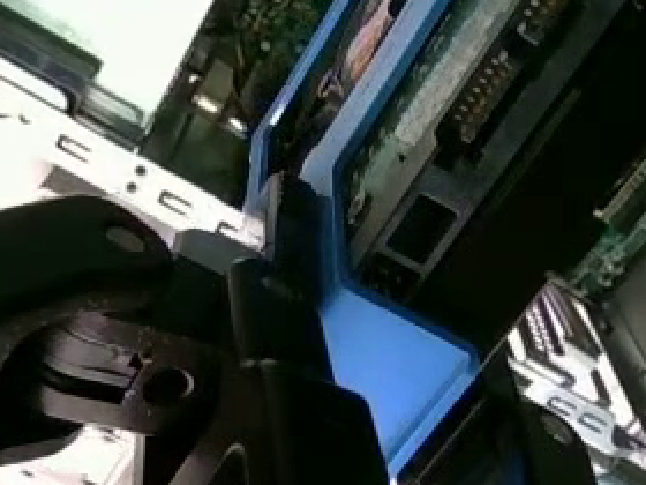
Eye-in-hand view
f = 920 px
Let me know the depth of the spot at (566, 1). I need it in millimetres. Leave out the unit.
124
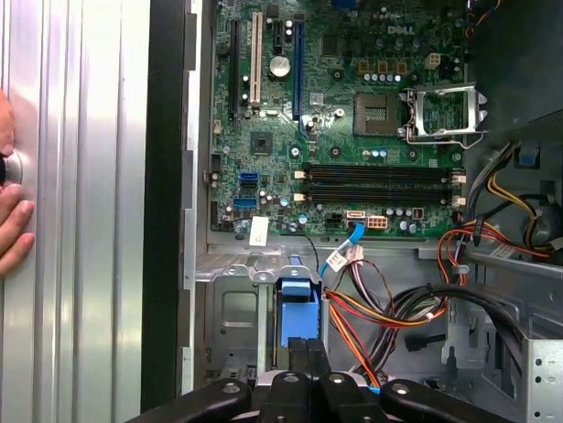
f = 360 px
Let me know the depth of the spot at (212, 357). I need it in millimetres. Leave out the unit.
361
